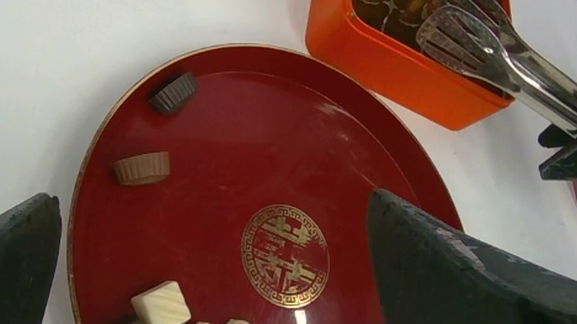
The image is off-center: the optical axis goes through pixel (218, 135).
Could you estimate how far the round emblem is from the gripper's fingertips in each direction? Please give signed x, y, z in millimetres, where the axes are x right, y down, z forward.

(47, 54, 215)

